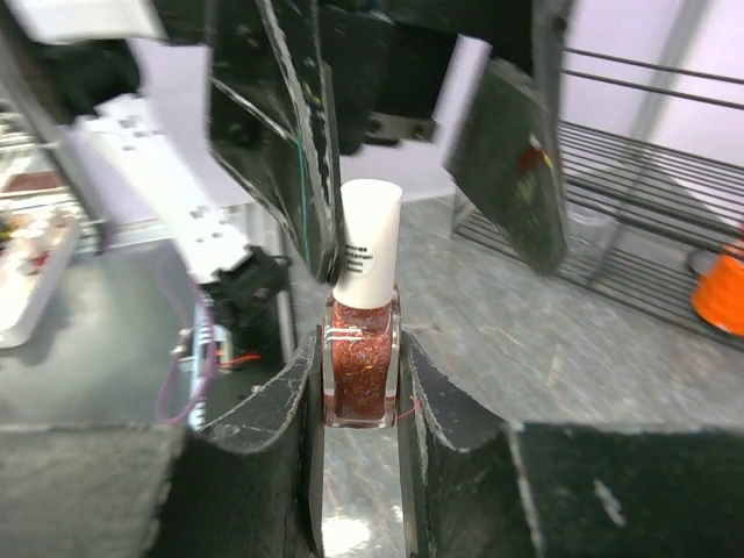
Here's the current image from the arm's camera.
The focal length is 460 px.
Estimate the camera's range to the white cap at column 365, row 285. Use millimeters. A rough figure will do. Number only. 112
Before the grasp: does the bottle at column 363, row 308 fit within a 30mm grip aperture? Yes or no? yes
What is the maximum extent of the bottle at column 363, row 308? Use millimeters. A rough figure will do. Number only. 65
